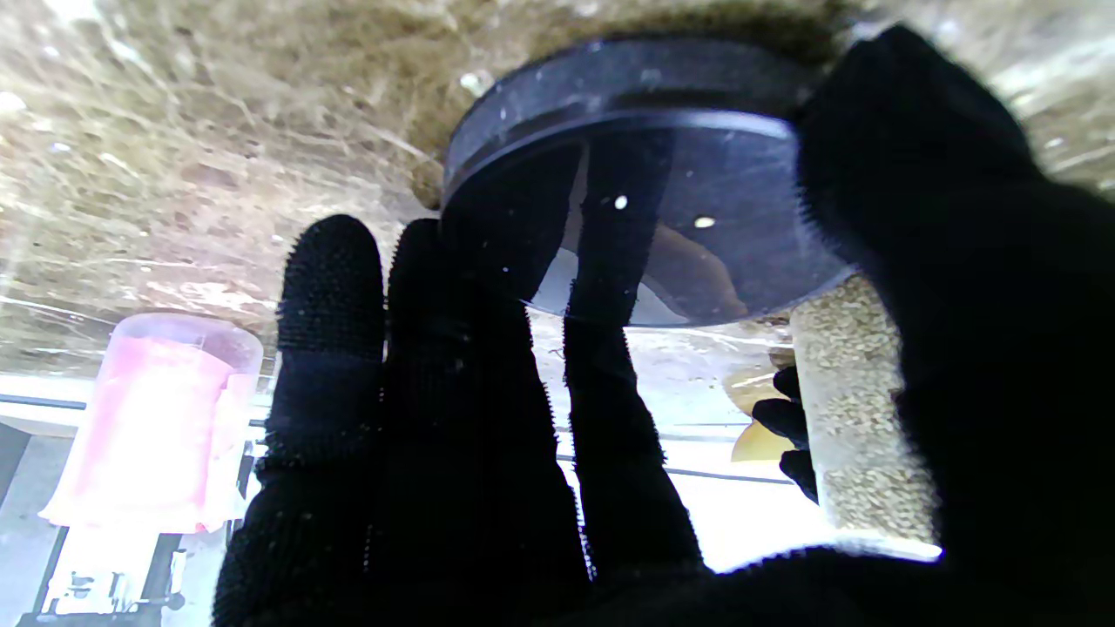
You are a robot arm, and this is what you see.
Operator: From end to end, how long is the pink container located at (152, 464)?
Robot: Approx. 8.2 centimetres.
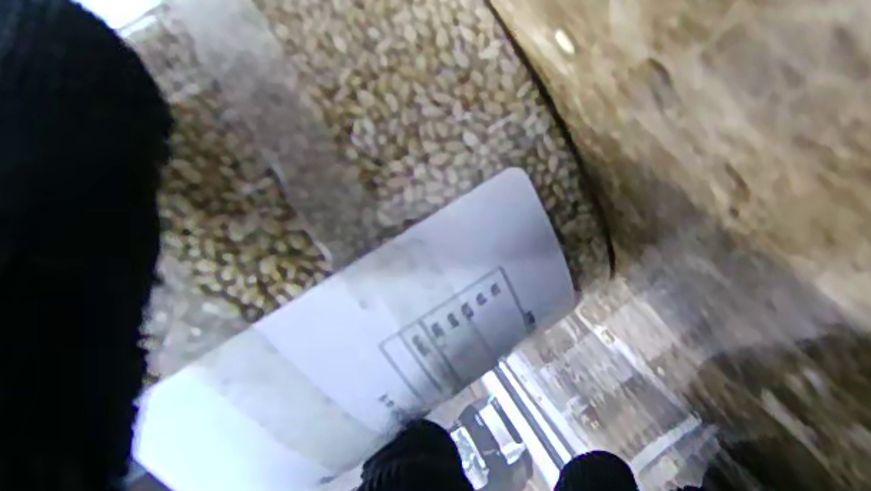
Operator: From end to end, how long is the white label located at (285, 407)?
Robot: Approx. 5.9 centimetres.
